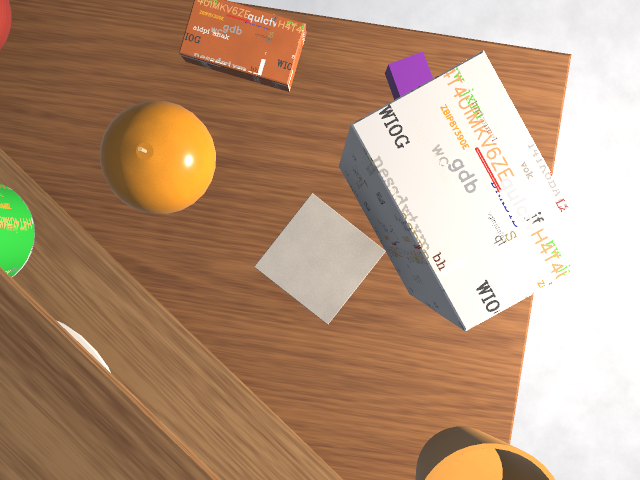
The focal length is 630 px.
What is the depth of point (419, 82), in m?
0.417
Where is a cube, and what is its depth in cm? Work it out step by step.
Pixel: (319, 258)
Opposite edges: (290, 295), (349, 222)
Size in pixels = sqrt((349 - 290)^2 + (295 - 222)^2) = 94 px
True size ≈ 5.8 cm
Distance = focal length * true size / size in pixels = 630 * 5.8 / 94 = 38.9 cm
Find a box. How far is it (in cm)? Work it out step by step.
Pixel: (243, 42)
Opposite edges: (187, 25), (298, 57)
Size in pixels = sqrt((298 - 187)^2 + (57 - 25)^2) = 116 px
True size ≈ 7.6 cm
Distance = focal length * true size / size in pixels = 630 * 7.6 / 116 = 41.3 cm
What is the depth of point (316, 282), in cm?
38.5
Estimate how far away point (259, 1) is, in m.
1.185
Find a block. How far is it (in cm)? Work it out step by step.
Pixel: (407, 74)
Opposite edges: (388, 83), (428, 68)
Size in pixels = sqrt((428 - 388)^2 + (83 - 68)^2) = 43 px
True size ≈ 2.9 cm
Distance = focal length * true size / size in pixels = 630 * 2.9 / 43 = 42.5 cm
